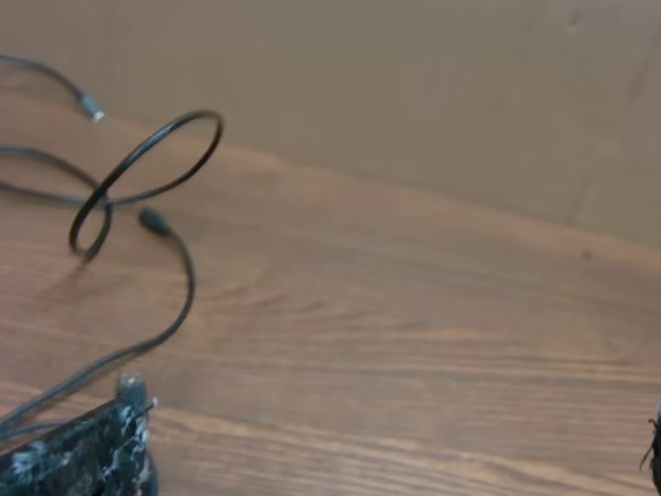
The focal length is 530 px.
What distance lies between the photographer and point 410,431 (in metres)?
0.32

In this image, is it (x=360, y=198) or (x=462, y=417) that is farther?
(x=360, y=198)

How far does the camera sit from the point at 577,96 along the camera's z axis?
563 mm

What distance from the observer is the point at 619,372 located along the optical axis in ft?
1.34

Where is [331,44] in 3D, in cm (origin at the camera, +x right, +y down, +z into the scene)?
(0.2, -21.6, 56.3)

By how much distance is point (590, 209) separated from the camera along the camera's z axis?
630 millimetres

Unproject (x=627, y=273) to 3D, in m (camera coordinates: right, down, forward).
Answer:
(0.339, 0.029, 0.559)

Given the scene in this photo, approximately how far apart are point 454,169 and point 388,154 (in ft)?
0.27

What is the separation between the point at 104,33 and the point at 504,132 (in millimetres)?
443

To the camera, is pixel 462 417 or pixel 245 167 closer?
pixel 462 417

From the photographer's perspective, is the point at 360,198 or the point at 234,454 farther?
the point at 360,198

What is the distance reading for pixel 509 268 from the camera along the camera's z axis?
1.696ft

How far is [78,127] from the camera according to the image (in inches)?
22.83

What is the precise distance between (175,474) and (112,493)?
206 mm

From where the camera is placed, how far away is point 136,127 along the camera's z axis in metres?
0.61

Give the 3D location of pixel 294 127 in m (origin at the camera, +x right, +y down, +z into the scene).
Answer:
(-0.039, -0.138, 0.612)

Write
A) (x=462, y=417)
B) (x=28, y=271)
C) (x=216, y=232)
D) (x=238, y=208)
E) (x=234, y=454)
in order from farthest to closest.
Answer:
(x=238, y=208) > (x=216, y=232) > (x=28, y=271) > (x=462, y=417) > (x=234, y=454)

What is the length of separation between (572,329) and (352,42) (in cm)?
36.7

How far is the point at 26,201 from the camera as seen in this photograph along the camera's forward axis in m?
0.45

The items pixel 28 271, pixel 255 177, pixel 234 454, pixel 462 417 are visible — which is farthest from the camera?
pixel 255 177

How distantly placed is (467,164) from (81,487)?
0.58 meters

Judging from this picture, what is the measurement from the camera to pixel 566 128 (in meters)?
0.58
